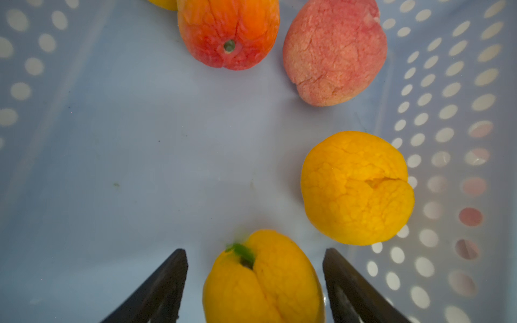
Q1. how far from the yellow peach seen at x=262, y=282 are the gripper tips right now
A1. 17 mm

